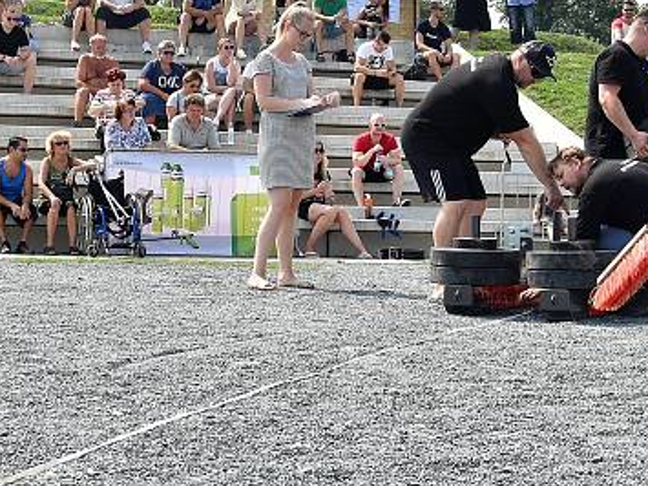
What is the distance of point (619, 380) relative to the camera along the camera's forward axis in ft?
22.0

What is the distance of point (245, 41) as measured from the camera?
2268 centimetres

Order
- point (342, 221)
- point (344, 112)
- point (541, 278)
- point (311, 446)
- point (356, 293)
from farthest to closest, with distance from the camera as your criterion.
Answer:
point (344, 112)
point (342, 221)
point (356, 293)
point (541, 278)
point (311, 446)

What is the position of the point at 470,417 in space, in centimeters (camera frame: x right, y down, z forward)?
(53, 64, 574)

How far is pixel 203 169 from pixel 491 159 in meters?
5.20

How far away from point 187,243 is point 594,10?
4556 cm

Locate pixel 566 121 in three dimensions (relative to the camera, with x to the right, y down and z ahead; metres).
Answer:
(3.83, -1.93, 25.01)

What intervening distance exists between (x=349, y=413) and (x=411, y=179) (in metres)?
13.7

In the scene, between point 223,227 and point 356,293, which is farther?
point 223,227

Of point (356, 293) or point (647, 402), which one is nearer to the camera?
point (647, 402)

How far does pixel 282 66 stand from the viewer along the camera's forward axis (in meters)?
10.7

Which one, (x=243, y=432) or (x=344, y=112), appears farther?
(x=344, y=112)

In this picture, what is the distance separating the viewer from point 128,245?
16.6 m

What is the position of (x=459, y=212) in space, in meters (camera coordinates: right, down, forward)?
(0.90, -0.20, 10.51)

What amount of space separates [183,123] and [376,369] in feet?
36.5

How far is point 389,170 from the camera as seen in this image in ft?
62.3

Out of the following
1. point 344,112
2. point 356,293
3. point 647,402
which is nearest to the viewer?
point 647,402

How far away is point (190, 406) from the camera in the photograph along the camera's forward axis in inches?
233

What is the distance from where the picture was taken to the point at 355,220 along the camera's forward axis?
18121mm

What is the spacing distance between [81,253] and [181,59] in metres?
6.20

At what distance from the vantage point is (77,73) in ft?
65.6

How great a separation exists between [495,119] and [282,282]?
1.99 meters

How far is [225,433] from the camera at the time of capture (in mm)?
5313
